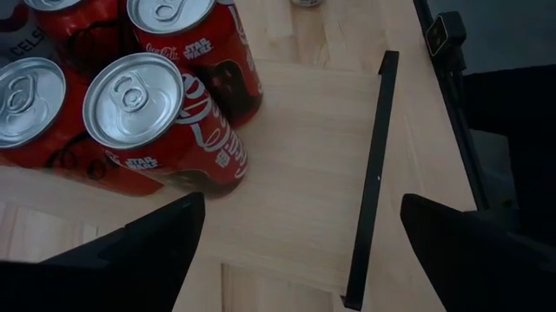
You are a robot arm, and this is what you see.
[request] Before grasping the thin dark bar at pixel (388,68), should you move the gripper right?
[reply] Yep.
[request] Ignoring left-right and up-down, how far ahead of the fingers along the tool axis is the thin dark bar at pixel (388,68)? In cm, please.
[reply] About 14.8 cm.
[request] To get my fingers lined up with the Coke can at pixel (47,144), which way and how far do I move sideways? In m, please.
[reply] Left 0.133 m.
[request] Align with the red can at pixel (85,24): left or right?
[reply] Left.
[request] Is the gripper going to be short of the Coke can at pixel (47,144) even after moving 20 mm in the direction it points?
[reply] Yep.
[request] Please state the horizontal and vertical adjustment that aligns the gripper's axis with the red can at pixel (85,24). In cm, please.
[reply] Left 13.4 cm, then up 7.5 cm.
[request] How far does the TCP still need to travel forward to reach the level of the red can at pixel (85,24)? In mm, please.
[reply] About 98 mm.
